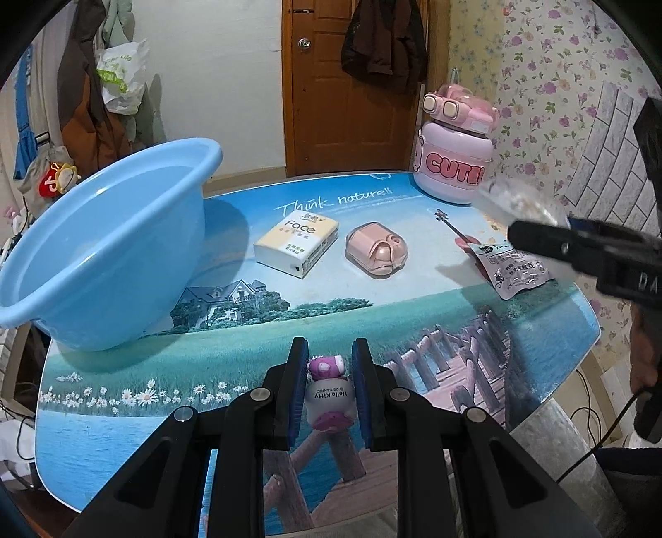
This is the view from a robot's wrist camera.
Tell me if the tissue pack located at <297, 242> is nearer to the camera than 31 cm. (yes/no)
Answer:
yes
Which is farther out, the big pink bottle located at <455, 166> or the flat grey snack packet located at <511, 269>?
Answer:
I'd go with the big pink bottle.
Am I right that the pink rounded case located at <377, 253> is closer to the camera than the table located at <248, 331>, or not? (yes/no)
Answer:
no
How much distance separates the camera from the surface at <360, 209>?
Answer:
Close to 0.282 m.
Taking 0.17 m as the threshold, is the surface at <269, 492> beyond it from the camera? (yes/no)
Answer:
no
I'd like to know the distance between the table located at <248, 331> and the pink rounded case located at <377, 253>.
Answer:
Approximately 0.110 m.
